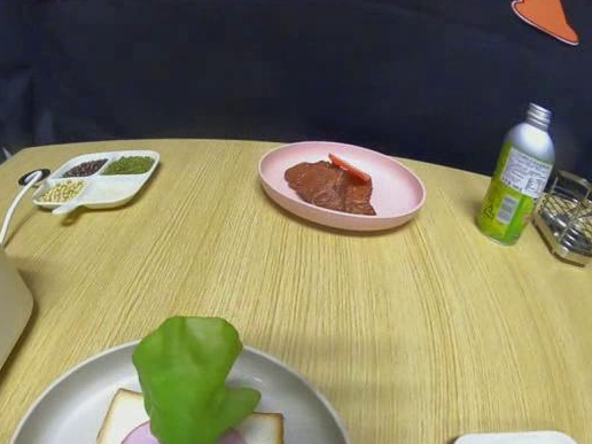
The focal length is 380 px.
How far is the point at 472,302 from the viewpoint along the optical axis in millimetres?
334

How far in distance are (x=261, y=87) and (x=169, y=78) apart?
0.613ft

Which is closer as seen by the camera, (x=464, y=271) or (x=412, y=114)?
(x=464, y=271)

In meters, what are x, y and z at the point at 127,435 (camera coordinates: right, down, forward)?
(-0.087, 0.130, 0.156)

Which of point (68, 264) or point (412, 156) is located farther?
point (412, 156)

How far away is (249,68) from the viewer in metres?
0.656

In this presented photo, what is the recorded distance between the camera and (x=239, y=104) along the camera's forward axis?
70.4cm

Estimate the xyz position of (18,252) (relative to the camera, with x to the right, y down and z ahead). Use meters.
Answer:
(-0.299, 0.024, 0.332)

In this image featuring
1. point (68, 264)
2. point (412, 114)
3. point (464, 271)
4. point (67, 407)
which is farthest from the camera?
point (412, 114)

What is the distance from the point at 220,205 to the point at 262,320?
0.655ft

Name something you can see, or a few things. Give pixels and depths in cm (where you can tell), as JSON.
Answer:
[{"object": "small divided dish", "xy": [99, 179], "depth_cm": 45.3}, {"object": "pink plate", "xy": [343, 185], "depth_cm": 43.8}, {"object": "leafy greens", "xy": [188, 382]}, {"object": "green bottle", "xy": [516, 177]}, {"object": "wire holder", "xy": [573, 222]}]

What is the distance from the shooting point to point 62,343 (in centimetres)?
23.6

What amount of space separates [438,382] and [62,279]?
1.138 feet

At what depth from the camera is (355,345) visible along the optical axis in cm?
27.5

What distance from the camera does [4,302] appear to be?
207mm

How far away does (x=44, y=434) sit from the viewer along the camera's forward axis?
14.8cm

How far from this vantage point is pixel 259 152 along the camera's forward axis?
602 mm
